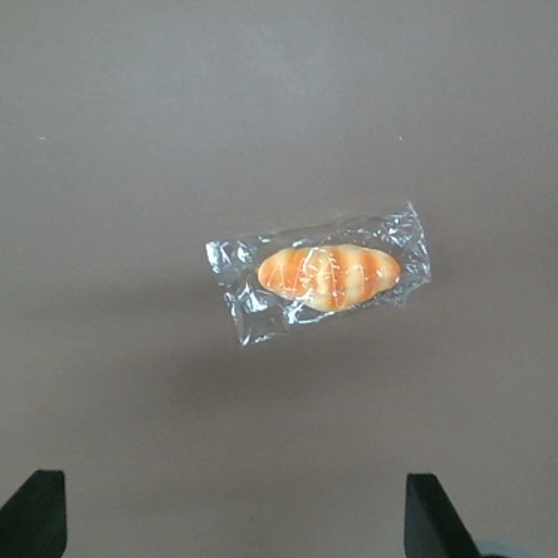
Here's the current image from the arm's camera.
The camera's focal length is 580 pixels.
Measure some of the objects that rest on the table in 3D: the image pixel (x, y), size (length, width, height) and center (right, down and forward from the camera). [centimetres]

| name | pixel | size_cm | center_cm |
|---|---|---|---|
| plastic wrapped bread roll | [273, 284] | [20.6, 10.4, 3.0] | [4.3, -0.6, 55.7] |

